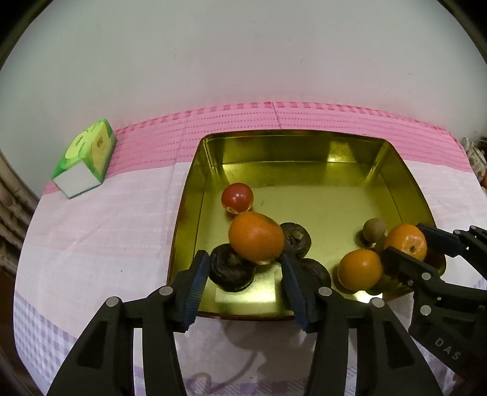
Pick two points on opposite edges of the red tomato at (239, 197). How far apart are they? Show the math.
True span: about 3.2 cm
Edges: (221, 203), (252, 193)
Span in the image = sqrt((252 - 221)^2 + (203 - 193)^2) = 33 px
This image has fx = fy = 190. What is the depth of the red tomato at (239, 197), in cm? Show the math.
Depth = focal length * true span / span in the image = 190 * 3.2 / 33 = 18.4 cm
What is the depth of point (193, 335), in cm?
12.8
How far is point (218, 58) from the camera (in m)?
0.25
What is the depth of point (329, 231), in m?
0.17
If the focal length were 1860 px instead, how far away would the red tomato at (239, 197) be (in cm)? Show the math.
Depth = focal length * true span / span in the image = 1860 * 3.2 / 33 = 180.4 cm
